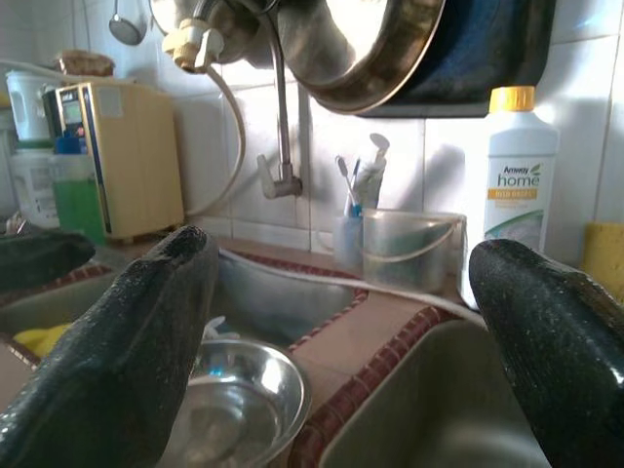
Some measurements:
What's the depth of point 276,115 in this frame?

656 mm

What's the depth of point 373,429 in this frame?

312 mm

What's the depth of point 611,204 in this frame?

416 mm

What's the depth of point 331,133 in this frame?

603 mm

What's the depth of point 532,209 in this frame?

385 mm

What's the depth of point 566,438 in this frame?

65 mm

